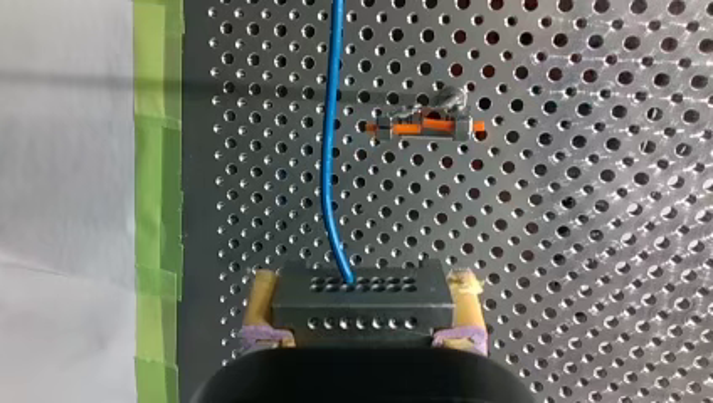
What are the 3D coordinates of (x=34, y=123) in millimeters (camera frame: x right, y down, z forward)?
(-255, -73, 400)

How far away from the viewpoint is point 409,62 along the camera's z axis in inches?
12.54

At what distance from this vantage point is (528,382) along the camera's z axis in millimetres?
351

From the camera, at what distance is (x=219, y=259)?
38.9 cm

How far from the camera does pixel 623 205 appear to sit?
309mm

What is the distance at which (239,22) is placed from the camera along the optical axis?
33.8 centimetres

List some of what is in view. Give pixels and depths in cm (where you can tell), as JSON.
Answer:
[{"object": "black connector block", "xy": [362, 304]}, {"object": "blue cable", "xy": [328, 151]}, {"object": "orange clip", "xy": [426, 123], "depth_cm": 18.2}]

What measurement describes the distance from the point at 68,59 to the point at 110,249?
148 mm

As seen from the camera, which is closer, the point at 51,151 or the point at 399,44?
the point at 399,44

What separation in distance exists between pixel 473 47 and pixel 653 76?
4.01 inches

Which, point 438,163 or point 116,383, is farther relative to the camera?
point 116,383

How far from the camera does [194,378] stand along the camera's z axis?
1.404 ft

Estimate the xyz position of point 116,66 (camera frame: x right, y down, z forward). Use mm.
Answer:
(-175, -108, 369)

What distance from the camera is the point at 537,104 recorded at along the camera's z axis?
30.5 cm

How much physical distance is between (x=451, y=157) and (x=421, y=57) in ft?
0.213

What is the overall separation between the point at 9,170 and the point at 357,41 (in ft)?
1.022

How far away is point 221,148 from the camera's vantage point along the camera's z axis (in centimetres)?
36.5

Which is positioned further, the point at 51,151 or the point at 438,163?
the point at 51,151
